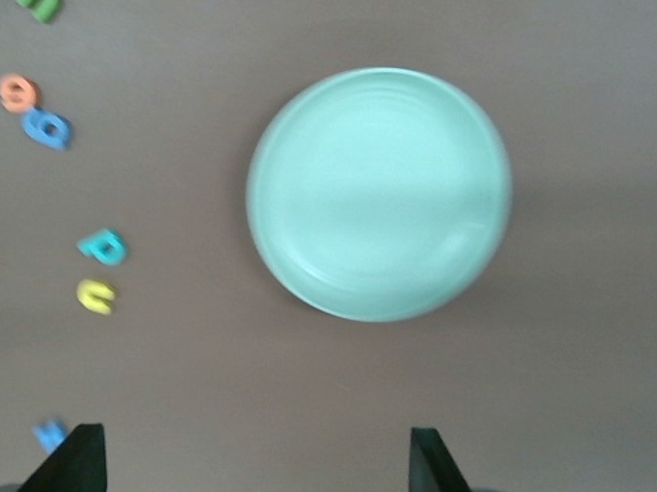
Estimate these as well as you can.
Is the green plate at pixel (x=380, y=191) out past 600mm from the camera?
No.
Camera-to-spot at pixel (x=396, y=30) range? Tell me briefly.
That's 394mm.
Give the depth of the spot at pixel (x=606, y=352) relative to the camera. Tell me briefly.
487mm from the camera.
Depth check: which is nearer the camera, the spot at pixel (x=580, y=238) or the spot at pixel (x=353, y=75)? Tell me briefly.
The spot at pixel (x=353, y=75) is closer to the camera.
Tell me the distance from the camera to the spot at pixel (x=617, y=181). Tell me briefly.
443mm from the camera.
Give the 3D distance separating the spot at pixel (x=0, y=183) and the green plate at pixel (x=380, y=191). Tell me briefly.
That's roughly 305mm.
What is the true 3D distance from the spot at pixel (x=353, y=75) to the spot at pixel (x=340, y=217)? Tell me briefly.
About 111mm.
The spot at pixel (x=340, y=217): less than 200mm from camera?
No.
